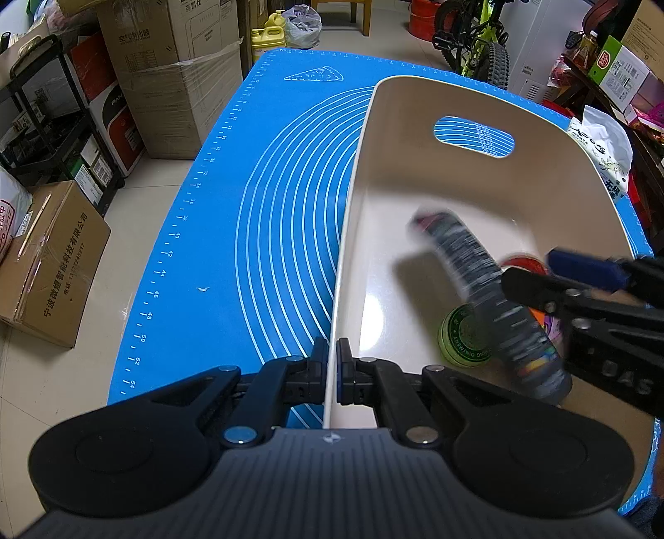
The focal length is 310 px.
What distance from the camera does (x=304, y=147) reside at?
321 mm

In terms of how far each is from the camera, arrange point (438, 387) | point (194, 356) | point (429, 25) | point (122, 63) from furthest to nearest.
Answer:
point (429, 25), point (122, 63), point (194, 356), point (438, 387)

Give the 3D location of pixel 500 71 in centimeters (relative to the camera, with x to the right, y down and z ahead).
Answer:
(34.9, -41.8, 48.1)

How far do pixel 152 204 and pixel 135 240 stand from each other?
13.2cm

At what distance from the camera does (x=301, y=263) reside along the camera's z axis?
254 mm

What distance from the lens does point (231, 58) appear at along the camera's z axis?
83.0 cm

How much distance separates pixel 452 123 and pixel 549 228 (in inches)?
8.14

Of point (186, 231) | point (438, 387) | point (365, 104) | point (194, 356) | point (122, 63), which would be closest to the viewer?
point (438, 387)

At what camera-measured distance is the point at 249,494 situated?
0.04m

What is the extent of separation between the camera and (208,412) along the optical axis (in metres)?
0.07

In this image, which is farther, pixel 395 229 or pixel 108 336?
pixel 108 336

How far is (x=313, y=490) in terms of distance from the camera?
44mm

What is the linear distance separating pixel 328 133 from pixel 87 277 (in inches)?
30.55

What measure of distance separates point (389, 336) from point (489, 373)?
0.09 meters

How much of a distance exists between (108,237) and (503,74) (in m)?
1.12

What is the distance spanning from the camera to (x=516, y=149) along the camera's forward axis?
0.785 ft

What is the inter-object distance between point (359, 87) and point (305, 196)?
0.23 meters

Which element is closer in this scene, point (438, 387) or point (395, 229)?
point (438, 387)

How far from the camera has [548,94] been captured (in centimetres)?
103.6

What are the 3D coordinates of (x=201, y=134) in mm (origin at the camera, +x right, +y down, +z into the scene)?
(-412, -421, 828)

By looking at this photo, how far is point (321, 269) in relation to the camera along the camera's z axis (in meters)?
0.25

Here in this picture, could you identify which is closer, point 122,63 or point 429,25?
point 122,63

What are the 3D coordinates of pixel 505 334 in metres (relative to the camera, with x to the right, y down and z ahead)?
(0.104, 0.039, 0.165)
